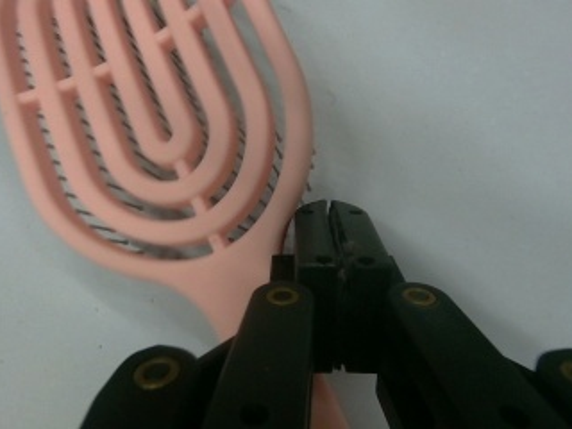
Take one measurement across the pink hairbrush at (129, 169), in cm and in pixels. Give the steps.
Actual span ≈ 6.5 cm
Edge pixels: (20, 169), (308, 169)
Span in the image = 308 - 20 = 288 px
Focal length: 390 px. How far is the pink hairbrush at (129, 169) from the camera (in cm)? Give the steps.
Depth = focal length * actual span / span in the image = 390 * 6.5 / 288 = 8.8 cm
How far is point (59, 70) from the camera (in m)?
0.090
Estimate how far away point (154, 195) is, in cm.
8.5
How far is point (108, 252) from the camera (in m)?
0.086
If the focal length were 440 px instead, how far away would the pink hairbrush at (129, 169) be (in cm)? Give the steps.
Depth = focal length * actual span / span in the image = 440 * 6.5 / 288 = 9.9 cm
